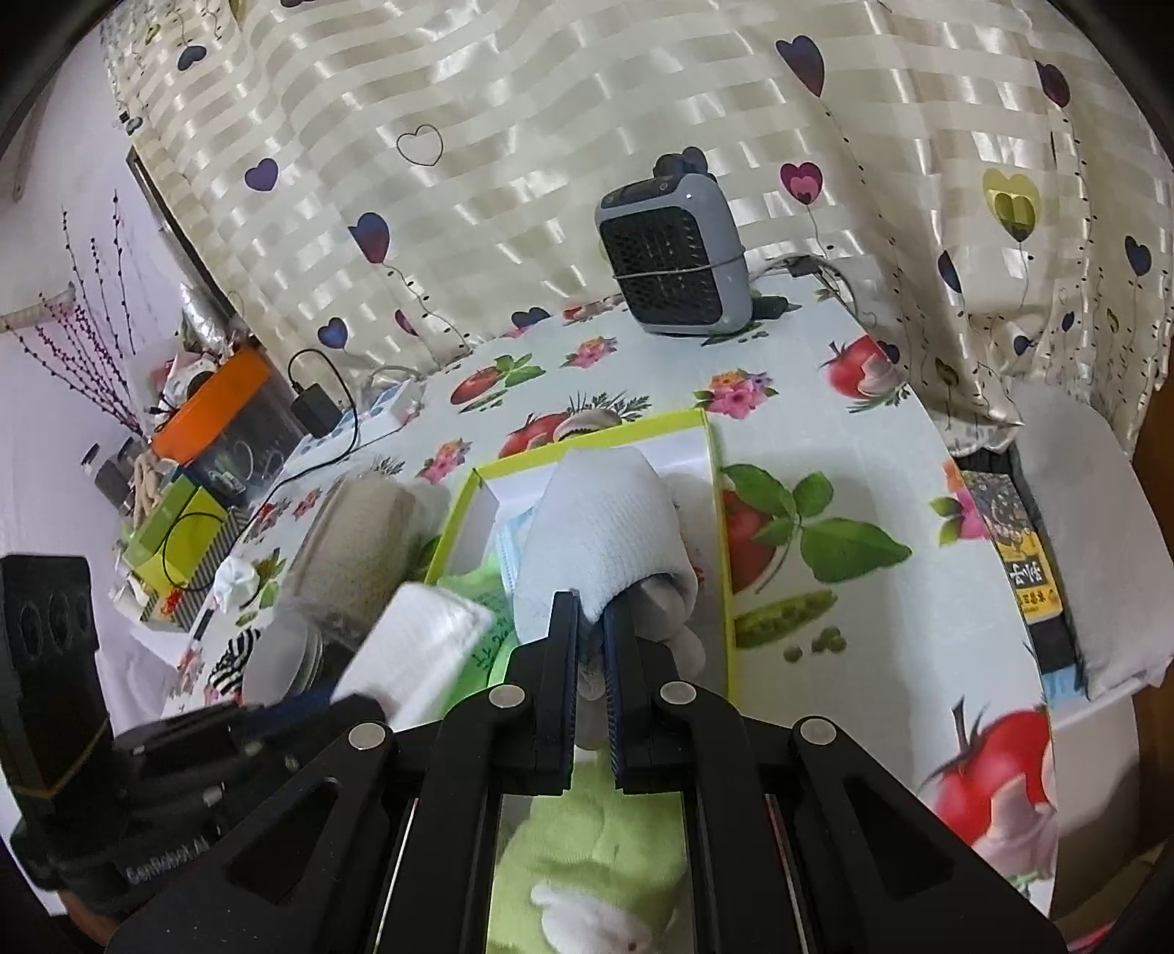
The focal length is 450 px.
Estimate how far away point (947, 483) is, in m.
0.159
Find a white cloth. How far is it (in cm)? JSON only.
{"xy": [605, 531], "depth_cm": 12.2}
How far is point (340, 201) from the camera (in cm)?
38.8
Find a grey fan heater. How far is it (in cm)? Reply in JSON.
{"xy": [674, 249], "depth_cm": 29.2}
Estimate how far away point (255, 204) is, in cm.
38.9
